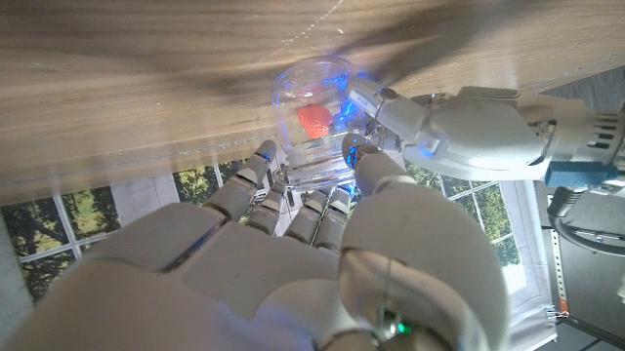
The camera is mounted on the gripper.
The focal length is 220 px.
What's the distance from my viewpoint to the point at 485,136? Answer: 6.2 inches
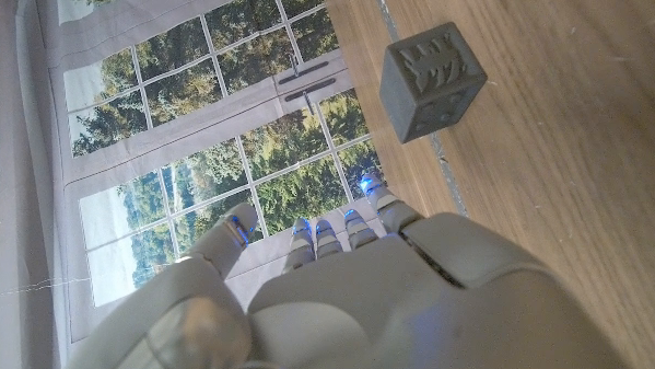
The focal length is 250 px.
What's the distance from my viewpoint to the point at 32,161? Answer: 22.1 inches
